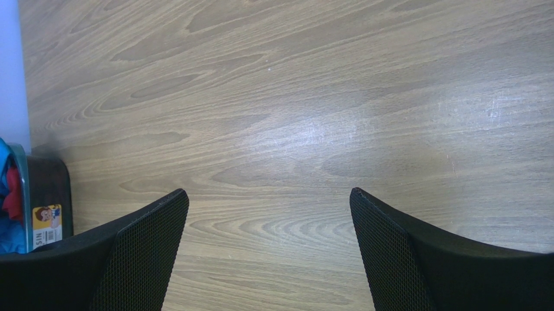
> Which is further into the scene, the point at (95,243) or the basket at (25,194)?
The basket at (25,194).
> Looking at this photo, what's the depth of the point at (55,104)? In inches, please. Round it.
24 inches.
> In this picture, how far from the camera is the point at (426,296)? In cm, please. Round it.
7 centimetres.
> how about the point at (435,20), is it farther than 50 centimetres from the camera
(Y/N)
N.
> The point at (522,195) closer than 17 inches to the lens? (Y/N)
Y.
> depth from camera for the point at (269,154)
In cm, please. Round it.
34 centimetres.
